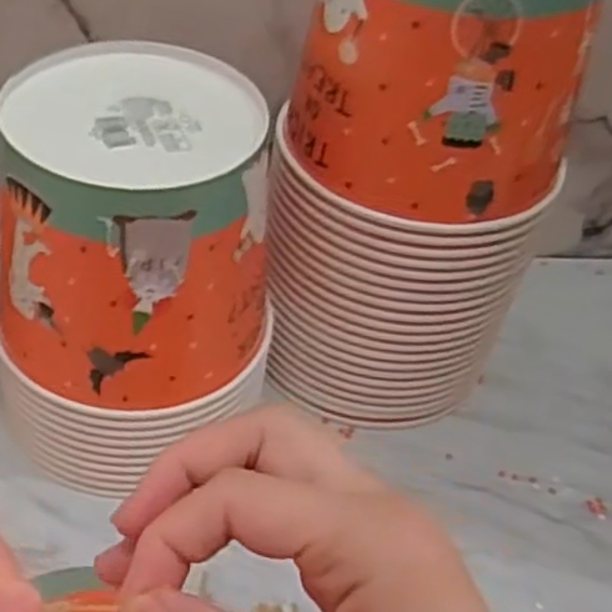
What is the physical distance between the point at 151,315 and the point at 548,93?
0.717 ft

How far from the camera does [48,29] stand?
554 mm

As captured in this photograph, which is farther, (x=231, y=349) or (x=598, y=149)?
(x=598, y=149)

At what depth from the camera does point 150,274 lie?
1.357 feet

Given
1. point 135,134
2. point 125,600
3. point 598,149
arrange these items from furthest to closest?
point 598,149
point 135,134
point 125,600

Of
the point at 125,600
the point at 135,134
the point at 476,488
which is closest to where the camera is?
the point at 125,600

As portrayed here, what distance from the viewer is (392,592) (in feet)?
0.69

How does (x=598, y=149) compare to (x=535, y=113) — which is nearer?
(x=535, y=113)

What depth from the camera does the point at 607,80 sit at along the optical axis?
653 millimetres

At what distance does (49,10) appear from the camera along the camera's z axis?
0.55 meters

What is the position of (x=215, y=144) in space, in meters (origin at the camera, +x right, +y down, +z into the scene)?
(-0.044, -0.077, 0.433)

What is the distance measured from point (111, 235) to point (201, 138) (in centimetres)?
7.3

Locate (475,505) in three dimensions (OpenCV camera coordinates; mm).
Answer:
(104, 124, 554)

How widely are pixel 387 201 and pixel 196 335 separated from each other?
12.1cm

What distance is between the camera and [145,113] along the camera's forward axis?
0.45m

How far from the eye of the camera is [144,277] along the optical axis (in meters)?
0.41

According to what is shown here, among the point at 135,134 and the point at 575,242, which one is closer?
the point at 135,134

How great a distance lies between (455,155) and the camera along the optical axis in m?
0.46

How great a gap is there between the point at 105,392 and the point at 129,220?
104 mm

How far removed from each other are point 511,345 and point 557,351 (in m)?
0.03

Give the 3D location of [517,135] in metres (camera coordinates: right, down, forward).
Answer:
(0.102, -0.082, 0.455)

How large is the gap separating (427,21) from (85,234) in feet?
0.59

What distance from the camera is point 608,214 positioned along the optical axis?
0.73m
